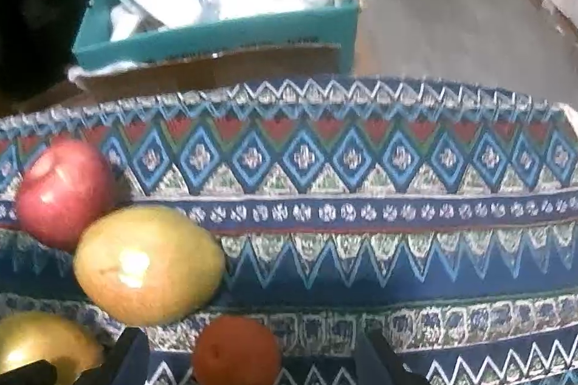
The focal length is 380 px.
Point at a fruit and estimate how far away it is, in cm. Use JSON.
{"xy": [144, 264], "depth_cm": 18.1}
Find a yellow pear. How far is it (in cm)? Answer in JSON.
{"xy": [23, 338], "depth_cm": 16.5}
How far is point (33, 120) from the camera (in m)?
0.287
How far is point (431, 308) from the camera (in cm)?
20.9
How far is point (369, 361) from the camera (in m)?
0.105
